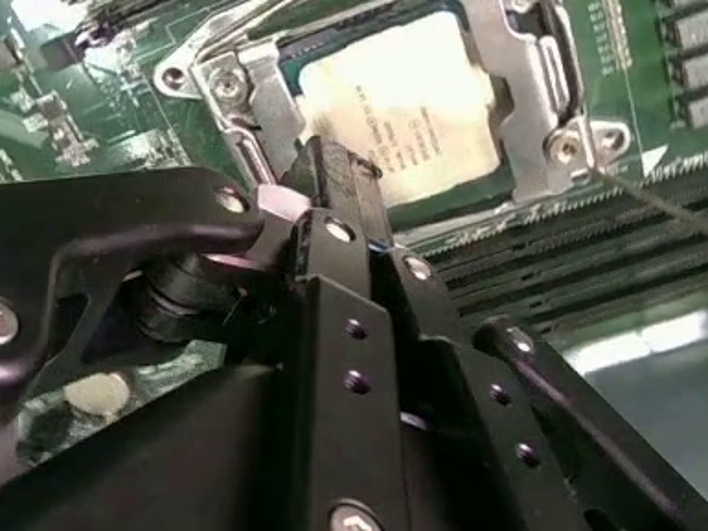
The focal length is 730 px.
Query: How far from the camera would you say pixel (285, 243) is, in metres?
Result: 0.121 metres
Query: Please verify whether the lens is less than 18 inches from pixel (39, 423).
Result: yes
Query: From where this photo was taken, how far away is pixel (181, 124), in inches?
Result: 7.0 inches
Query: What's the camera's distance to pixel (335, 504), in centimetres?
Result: 6.6 centimetres
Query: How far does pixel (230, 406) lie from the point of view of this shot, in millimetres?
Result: 80 millimetres
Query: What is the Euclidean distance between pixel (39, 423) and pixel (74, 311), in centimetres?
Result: 15.7 centimetres
